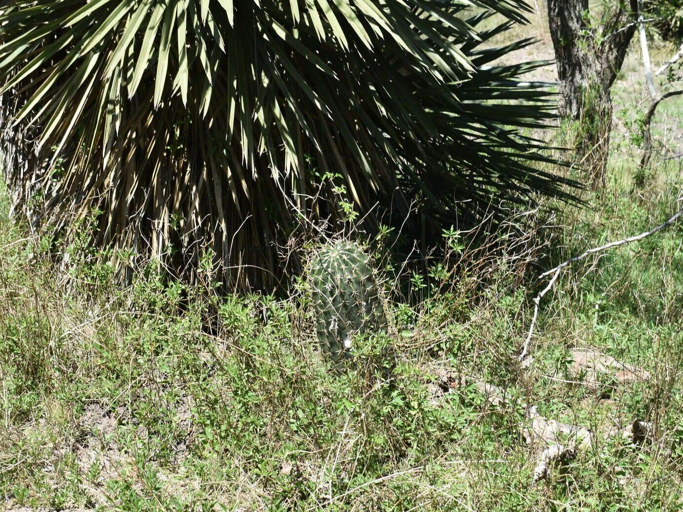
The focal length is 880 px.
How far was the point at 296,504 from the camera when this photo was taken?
3.33 metres

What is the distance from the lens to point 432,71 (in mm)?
4138

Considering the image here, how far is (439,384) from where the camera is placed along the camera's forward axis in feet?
13.1

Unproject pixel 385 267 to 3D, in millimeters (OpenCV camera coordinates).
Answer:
(219, 57, 4429)

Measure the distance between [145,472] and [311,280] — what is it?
1.12m

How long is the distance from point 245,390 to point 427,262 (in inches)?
69.2

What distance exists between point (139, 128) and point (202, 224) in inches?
22.4

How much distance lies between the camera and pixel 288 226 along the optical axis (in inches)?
174

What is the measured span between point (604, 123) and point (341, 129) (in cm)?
308

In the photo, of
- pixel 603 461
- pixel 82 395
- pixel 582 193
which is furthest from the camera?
pixel 582 193

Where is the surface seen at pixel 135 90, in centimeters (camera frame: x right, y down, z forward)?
(-90, -72, 382)

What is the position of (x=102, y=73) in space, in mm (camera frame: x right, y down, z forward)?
(-1179, -901, 4332)

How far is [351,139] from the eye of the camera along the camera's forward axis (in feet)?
13.9

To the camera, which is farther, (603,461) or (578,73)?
(578,73)

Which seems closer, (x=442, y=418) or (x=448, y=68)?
(x=442, y=418)

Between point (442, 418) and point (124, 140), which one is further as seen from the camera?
point (124, 140)

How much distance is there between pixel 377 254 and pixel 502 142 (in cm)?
143

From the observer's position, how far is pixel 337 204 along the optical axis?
4.41 meters

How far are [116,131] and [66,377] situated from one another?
1.16m

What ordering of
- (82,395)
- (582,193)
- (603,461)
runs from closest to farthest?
(603,461) < (82,395) < (582,193)

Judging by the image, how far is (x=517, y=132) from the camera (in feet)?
16.9

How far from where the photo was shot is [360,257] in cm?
396

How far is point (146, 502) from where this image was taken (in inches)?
125
